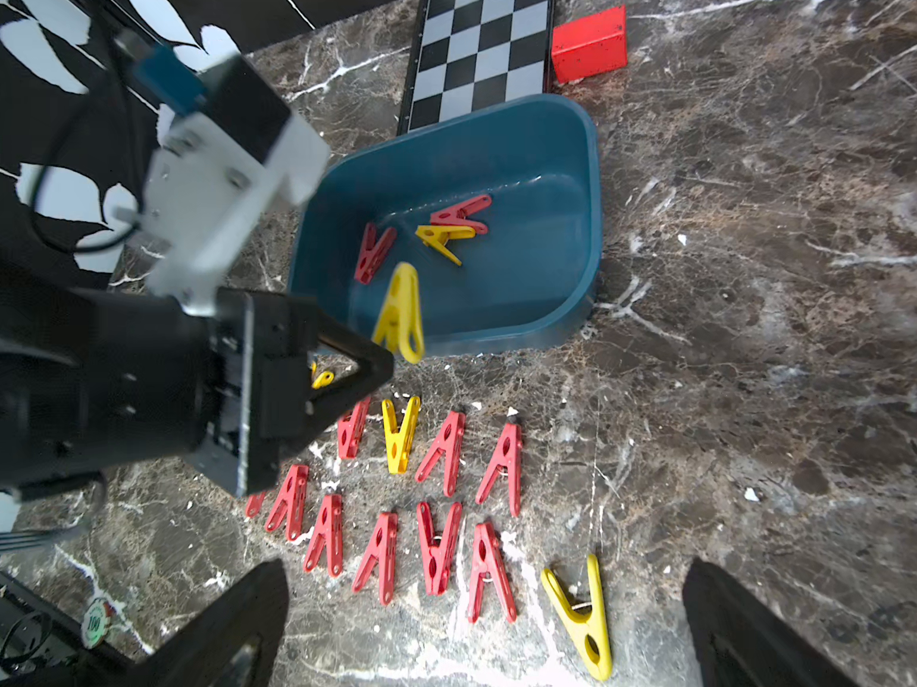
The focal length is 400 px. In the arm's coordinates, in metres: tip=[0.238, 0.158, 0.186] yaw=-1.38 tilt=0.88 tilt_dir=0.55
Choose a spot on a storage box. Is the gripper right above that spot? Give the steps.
Storage box: pixel (529, 279)
Going straight down, the gripper lands at: (596, 534)
Gap right in the picture ≈ -0.035 m
Gap up in the picture ≈ 0.170 m
Picture right, in the arm's axes = (cos(yaw), sin(yaw)) = (cos(-1.38), sin(-1.38)) = (0.190, -0.982)
Picture up, in the arm's axes = (-sin(yaw), cos(yaw)) = (0.982, 0.190)
Move = gap right × picture right + gap up × picture up = -0.035 × (0.190, -0.982) + 0.170 × (0.982, 0.190) = (0.160, 0.067) m
Goal = tip + move = (0.238, 0.158) + (0.160, 0.067) = (0.398, 0.225) m
Length of the move = √(0.160² + 0.067²) = 0.173 m
Lined up (within 0.02 m)? 0.173 ≥ 0.02, so no
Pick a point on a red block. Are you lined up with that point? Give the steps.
Red block: pixel (590, 44)
Going straight down, the gripper lands at: (596, 534)
Gap right in the picture ≈ 0.030 m
Gap up in the picture ≈ 0.341 m
Picture right, in the arm's axes = (cos(yaw), sin(yaw)) = (cos(-1.38), sin(-1.38)) = (0.190, -0.982)
Picture up, in the arm's axes = (-sin(yaw), cos(yaw)) = (0.982, 0.190)
Move = gap right × picture right + gap up × picture up = 0.030 × (0.190, -0.982) + 0.341 × (0.982, 0.190) = (0.341, 0.035) m
Goal = tip + move = (0.238, 0.158) + (0.341, 0.035) = (0.579, 0.193) m
Length of the move = √(0.341² + 0.035²) = 0.343 m
Lined up (within 0.02 m)? 0.343 ≥ 0.02, so no
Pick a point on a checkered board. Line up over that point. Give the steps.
Checkered board: pixel (484, 44)
Going straight down, the gripper lands at: (596, 534)
Gap right in the picture ≈ -0.061 m
Gap up in the picture ≈ 0.386 m
Picture right, in the arm's axes = (cos(yaw), sin(yaw)) = (cos(-1.38), sin(-1.38)) = (0.190, -0.982)
Picture up, in the arm's axes = (-sin(yaw), cos(yaw)) = (0.982, 0.190)
Move = gap right × picture right + gap up × picture up = -0.061 × (0.190, -0.982) + 0.386 × (0.982, 0.190) = (0.367, 0.133) m
Goal = tip + move = (0.238, 0.158) + (0.367, 0.133) = (0.605, 0.291) m
Length of the move = √(0.367² + 0.133²) = 0.390 m
Lined up before moving (within 0.02 m)? 0.390 ≥ 0.02, so no
